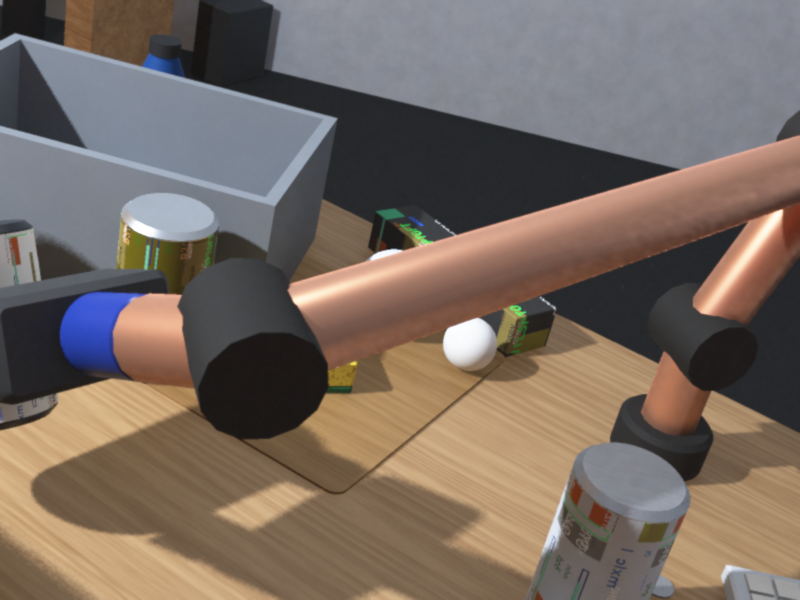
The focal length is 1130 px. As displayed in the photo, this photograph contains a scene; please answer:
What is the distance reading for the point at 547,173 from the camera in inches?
140.70

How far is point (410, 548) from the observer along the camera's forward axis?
28.14 inches

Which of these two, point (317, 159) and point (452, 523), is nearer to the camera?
point (452, 523)

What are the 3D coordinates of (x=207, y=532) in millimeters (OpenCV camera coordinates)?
(-118, 142, 690)

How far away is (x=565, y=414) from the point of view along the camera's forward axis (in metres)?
0.884

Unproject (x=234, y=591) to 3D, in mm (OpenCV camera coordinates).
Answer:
(-96, 169, 653)

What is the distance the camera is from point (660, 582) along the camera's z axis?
28.84 inches

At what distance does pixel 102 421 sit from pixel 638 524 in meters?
0.367

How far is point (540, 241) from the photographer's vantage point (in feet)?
1.842

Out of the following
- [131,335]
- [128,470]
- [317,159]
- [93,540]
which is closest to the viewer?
[131,335]

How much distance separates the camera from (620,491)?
0.606m

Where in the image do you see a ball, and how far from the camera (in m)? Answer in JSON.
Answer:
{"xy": [470, 345], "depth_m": 0.878}

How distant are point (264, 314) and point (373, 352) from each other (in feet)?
0.228

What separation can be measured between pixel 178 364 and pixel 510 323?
1.572 feet

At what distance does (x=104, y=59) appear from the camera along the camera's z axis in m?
0.998

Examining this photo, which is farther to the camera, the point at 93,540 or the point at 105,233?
the point at 105,233

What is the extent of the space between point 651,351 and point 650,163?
1298mm

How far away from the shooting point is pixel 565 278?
22.71 inches
